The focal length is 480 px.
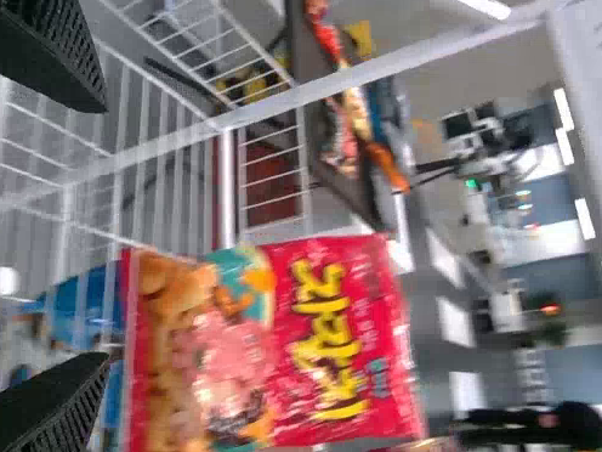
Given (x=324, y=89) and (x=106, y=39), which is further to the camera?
(x=106, y=39)

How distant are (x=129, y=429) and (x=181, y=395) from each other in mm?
45

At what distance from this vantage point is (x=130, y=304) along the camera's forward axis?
0.375 m

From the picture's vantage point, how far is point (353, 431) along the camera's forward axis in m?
0.356

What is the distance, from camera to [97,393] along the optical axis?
0.142m

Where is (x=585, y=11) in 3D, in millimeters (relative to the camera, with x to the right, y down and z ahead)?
(236, -178, 396)

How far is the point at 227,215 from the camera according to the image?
1.735 ft

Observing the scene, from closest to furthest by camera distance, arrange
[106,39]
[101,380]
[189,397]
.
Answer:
[101,380], [189,397], [106,39]

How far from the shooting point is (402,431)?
1.197 feet

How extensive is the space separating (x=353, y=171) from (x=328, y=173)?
193mm

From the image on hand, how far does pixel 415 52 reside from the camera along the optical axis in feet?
1.481

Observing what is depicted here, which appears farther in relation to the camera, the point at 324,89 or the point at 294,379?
the point at 324,89

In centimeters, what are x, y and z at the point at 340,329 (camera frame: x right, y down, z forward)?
(3.1, 8.3, 38.0)

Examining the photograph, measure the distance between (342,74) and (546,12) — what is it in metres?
0.188

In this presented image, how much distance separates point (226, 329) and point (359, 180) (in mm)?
1143

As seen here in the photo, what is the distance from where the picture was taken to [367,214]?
1.467 m

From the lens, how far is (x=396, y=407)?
1.207 feet

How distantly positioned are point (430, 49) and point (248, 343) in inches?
12.33

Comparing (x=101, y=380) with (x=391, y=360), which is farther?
(x=391, y=360)

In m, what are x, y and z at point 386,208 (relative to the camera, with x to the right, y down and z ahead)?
(0.294, -0.060, 1.653)

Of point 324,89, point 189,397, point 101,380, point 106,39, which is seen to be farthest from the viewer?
point 106,39

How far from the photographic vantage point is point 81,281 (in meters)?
0.488

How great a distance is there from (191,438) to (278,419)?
0.206 feet
